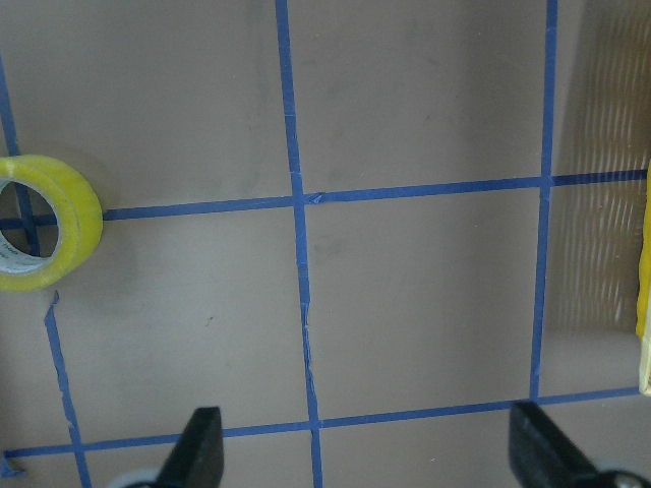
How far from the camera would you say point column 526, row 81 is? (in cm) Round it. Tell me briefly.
The depth is 43 centimetres.
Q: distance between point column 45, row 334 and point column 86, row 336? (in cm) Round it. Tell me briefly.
The distance is about 4 centimetres.
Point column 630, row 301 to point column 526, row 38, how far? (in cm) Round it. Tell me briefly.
Close to 29 centimetres.
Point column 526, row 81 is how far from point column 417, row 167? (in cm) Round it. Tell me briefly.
Best guess: 12 centimetres.
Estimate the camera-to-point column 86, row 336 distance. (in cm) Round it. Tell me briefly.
I'd say 46 centimetres.
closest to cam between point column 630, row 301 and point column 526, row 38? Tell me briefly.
Point column 526, row 38 is closer to the camera.
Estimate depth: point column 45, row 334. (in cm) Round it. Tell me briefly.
46 centimetres.
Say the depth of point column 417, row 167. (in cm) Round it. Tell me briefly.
About 44 centimetres.
